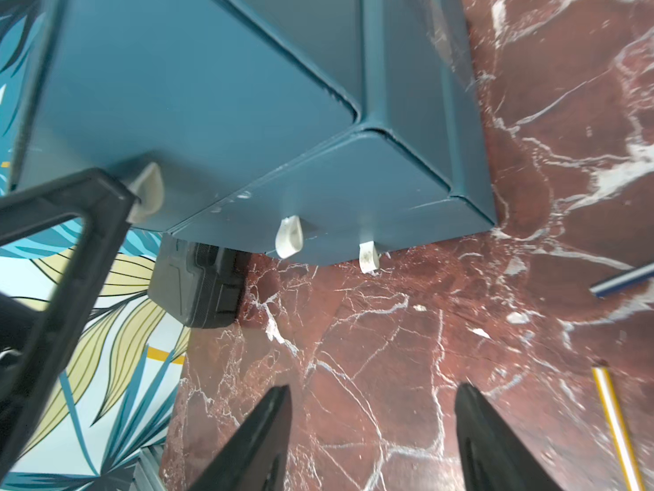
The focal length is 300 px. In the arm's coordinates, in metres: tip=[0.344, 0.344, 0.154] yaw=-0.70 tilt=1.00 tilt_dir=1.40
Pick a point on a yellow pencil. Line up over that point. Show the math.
Yellow pencil: pixel (600, 372)
Where the gripper would land: (501, 376)
Error right in the picture ≈ 0.054 m
Error up in the picture ≈ 0.005 m
Picture right, in the arm's axes = (cos(yaw), sin(yaw)) = (cos(-0.70), sin(-0.70)) = (0.765, -0.644)
Picture up, in the arm's axes = (-sin(yaw), cos(yaw)) = (0.644, 0.765)
Move = error right * picture right + error up * picture up = 0.054 * (0.765, -0.644) + 0.005 * (0.644, 0.765) = (0.045, -0.031) m
New position = tip + move = (0.344, 0.344) + (0.045, -0.031) = (0.389, 0.313) m
Distance to move = sqrt(0.045^2 + (-0.031)^2) = 0.055 m
Lined up before moving (within 0.02 m)? 0.055 >= 0.02, so no
